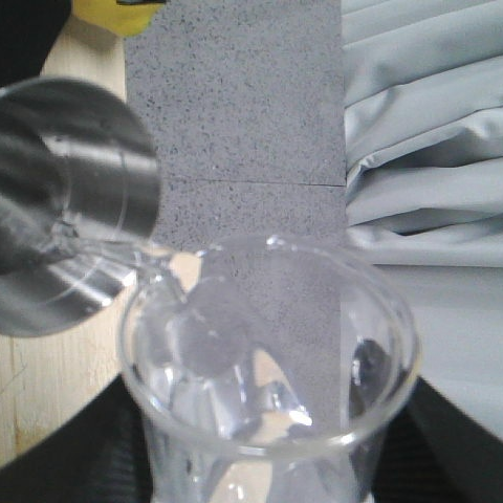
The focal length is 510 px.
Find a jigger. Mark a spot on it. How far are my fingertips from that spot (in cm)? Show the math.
Where the fingertips would meet: at (271, 379), depth ≈ 11.7 cm
Jigger: at (50, 156), depth ≈ 10.7 cm
Ahead = object depth − fingertip depth = 10.7 − 11.7 = -1.0 cm
Right of the fingertips ≈ -4.6 cm
Down from the fingertips ≈ -4.9 cm
Distance = √(ahead² + right² + down²) = √((-1.0)² + (-4.6)² + (-4.9)²) = 6.8 cm
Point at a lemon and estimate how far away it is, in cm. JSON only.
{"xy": [123, 20], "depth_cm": 22.4}
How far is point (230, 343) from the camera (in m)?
0.104
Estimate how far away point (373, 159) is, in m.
0.530
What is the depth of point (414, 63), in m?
0.511
